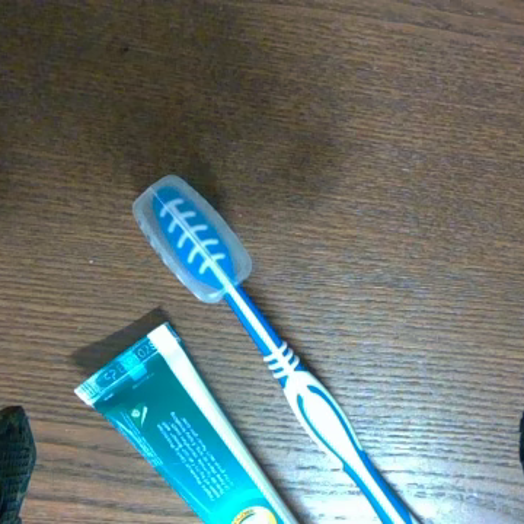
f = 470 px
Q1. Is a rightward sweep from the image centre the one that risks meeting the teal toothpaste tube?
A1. no

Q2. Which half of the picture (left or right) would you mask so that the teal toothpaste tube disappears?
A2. left

